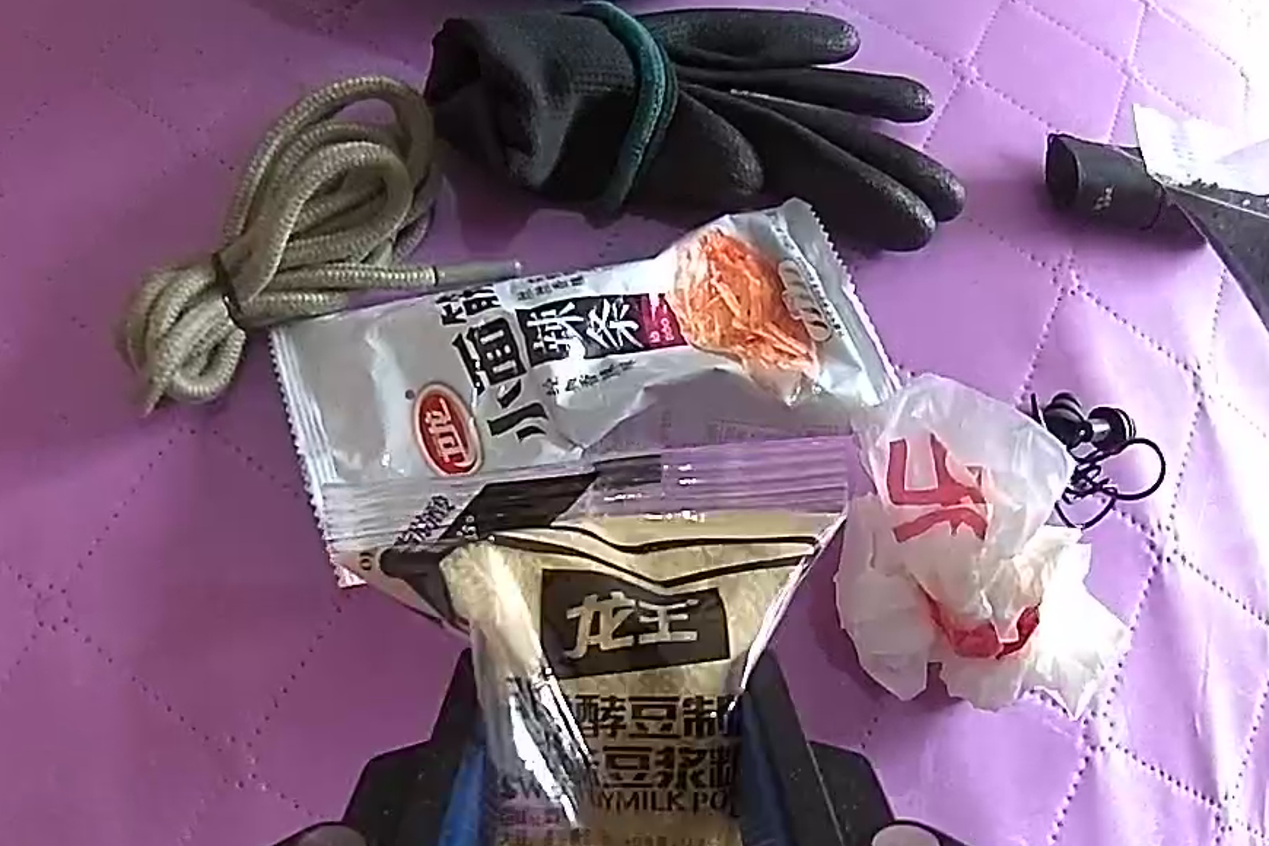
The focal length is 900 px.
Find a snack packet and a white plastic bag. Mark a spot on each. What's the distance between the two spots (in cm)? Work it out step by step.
Snack packet: at (426, 403), depth ≈ 19.6 cm
White plastic bag: at (961, 573), depth ≈ 17.5 cm
Offset across the image ≈ 11.9 cm
Depth offset = 19.6 - 17.5 = 2.1 cm
Distance = sqrt(offset across the image^2 + depth offset^2) = sqrt(11.9^2 + 2.1^2) = 12.1 cm
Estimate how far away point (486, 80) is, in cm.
19.6
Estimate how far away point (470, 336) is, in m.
0.196
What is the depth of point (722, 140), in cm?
22.1
